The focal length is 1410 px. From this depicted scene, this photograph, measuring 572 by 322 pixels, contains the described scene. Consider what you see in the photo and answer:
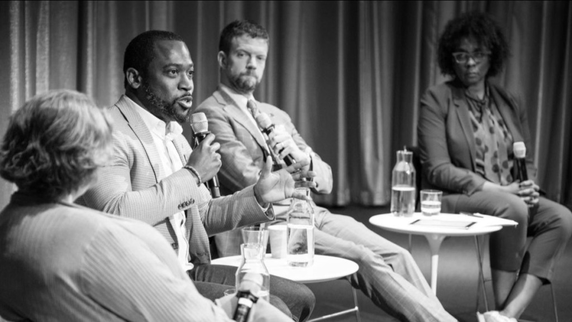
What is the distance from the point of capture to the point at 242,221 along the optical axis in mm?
4641

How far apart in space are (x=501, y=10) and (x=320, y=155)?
189cm

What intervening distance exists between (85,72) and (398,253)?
413 centimetres

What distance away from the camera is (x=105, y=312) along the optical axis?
230 centimetres

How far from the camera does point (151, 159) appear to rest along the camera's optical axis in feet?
13.7

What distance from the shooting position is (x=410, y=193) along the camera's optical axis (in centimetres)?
650

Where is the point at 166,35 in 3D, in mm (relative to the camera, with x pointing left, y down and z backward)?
(383, -403, -4520)

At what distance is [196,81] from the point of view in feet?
34.7

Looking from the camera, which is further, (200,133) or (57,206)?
(200,133)

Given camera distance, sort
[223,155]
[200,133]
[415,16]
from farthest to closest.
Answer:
[415,16], [223,155], [200,133]

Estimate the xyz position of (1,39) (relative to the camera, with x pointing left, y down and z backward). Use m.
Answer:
(1.43, -0.61, -7.08)

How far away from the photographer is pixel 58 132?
2.35 meters

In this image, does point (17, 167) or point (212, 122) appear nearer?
point (17, 167)

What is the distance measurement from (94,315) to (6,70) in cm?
498

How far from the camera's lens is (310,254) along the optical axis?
4.68m

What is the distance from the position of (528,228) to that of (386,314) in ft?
2.73

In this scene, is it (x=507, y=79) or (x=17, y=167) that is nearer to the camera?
(x=17, y=167)

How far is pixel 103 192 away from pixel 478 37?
417 cm

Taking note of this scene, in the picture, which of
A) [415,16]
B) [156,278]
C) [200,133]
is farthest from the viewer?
[415,16]

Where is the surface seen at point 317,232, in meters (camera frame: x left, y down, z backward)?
(-0.12, 0.28, -5.55)

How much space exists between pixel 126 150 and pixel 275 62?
23.6ft

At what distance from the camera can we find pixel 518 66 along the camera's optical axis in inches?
457

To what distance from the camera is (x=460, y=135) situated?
288 inches
